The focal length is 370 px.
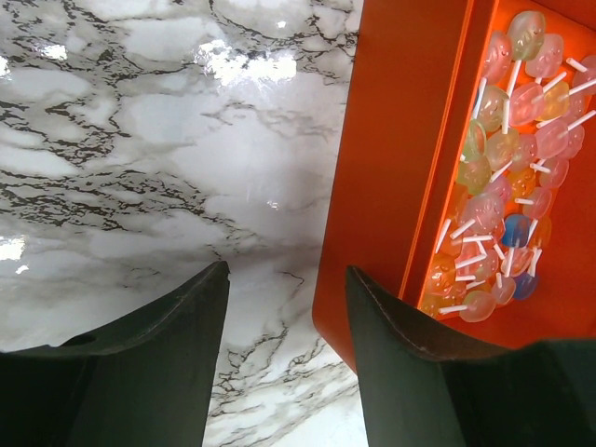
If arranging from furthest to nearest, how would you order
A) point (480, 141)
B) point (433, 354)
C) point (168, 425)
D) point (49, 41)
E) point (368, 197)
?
point (480, 141)
point (368, 197)
point (49, 41)
point (168, 425)
point (433, 354)

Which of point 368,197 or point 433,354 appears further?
point 368,197

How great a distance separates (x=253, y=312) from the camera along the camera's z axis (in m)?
0.17

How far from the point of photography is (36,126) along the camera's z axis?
109 mm

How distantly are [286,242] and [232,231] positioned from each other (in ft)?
0.09

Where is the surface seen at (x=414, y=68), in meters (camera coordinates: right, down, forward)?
(0.040, -0.055, 0.125)

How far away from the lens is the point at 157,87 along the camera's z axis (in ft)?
0.40

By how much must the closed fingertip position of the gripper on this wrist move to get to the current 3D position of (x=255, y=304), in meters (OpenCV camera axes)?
(-0.014, 0.016, 0.018)

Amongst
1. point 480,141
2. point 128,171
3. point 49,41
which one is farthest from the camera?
point 480,141

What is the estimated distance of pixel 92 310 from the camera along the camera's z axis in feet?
0.44

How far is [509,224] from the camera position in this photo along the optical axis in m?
0.22

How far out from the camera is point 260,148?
5.64 inches

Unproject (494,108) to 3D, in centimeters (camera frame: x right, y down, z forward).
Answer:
(9.9, -6.1, 18.4)

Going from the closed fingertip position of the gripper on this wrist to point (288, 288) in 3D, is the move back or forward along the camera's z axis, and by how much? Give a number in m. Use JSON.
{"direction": "forward", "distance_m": 0.023}

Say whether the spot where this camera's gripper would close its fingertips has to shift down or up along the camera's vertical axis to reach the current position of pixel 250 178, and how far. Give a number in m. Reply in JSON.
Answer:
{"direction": "up", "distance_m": 0.039}

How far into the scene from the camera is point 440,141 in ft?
0.39

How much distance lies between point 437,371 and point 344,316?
0.11 metres

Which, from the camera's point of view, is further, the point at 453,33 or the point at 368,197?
the point at 368,197

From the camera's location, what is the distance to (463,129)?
11.3cm

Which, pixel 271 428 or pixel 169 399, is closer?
pixel 169 399

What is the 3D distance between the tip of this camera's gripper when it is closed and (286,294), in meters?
0.03

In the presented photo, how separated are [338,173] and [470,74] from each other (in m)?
0.07

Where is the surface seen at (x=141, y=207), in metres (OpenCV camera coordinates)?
(-0.057, -0.007, 0.130)

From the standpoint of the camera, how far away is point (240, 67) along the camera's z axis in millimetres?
130

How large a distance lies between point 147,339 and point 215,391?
0.11m

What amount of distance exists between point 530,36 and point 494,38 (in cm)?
2.2

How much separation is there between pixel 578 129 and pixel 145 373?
26.3cm
